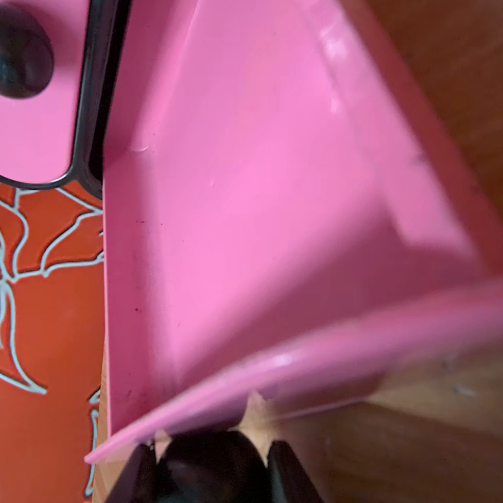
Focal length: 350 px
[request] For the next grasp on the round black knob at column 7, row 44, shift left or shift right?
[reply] Left, judging by the image.
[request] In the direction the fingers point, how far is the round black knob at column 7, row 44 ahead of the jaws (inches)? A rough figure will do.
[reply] Approx. 3 inches.
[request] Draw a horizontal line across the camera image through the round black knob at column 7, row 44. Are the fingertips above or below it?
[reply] In the camera image, the fingertips are below the round black knob at column 7, row 44.
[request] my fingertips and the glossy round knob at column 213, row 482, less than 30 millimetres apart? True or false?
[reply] True
